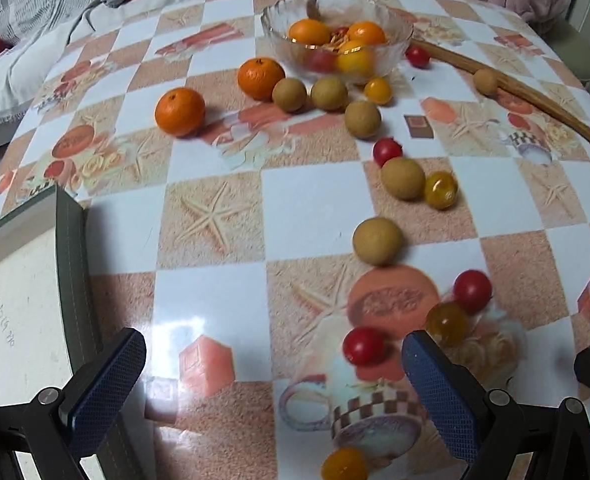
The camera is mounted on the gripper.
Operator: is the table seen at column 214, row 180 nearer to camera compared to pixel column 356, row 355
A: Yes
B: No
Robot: B
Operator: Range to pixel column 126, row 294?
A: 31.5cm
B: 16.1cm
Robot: B
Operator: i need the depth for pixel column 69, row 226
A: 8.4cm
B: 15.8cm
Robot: B
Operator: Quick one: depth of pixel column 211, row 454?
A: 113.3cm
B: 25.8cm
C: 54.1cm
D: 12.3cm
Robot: D
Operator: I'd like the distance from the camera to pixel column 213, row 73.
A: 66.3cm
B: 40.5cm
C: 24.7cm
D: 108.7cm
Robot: C
